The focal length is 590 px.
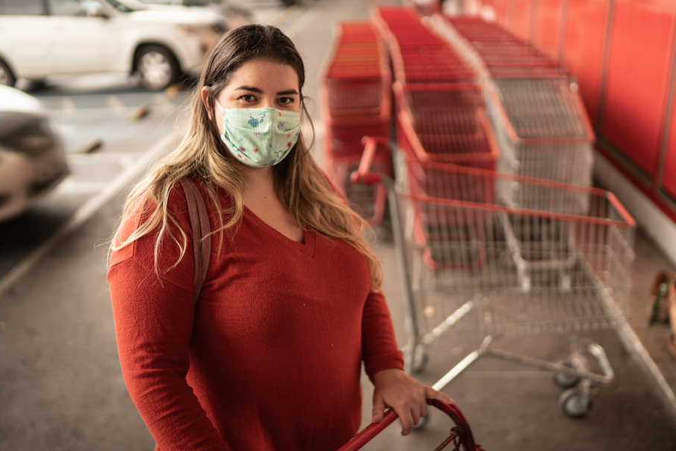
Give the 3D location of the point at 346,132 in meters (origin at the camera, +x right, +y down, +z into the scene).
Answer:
(0.09, -0.91, 5.78)

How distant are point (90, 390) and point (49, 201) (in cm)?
333

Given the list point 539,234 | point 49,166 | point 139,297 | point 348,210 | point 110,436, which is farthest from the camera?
point 49,166

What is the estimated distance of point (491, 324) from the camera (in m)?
3.57

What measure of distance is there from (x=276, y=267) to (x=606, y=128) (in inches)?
215

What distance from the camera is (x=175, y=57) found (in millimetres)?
9685

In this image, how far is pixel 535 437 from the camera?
122 inches

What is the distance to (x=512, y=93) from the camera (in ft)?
16.2

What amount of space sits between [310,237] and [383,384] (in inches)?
19.5

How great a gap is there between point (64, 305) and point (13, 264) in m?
0.94

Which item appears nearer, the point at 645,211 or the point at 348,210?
the point at 348,210

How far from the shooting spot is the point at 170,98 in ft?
33.0

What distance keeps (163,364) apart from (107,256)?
363 millimetres

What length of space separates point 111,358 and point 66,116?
5795mm

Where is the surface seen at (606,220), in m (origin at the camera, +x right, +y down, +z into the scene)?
(1.30, -0.02, 2.83)

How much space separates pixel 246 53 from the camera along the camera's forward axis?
1.43 m

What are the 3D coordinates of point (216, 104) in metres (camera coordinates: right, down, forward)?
(-0.31, -0.31, 1.52)

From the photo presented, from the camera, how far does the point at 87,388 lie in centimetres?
360

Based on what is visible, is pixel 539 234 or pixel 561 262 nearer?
pixel 561 262

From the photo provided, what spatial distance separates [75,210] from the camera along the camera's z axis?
19.8 ft

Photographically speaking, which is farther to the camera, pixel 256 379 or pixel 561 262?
pixel 561 262

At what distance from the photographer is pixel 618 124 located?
18.5 ft

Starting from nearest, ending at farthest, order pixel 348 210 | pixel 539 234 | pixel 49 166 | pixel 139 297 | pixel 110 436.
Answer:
pixel 139 297, pixel 348 210, pixel 110 436, pixel 539 234, pixel 49 166
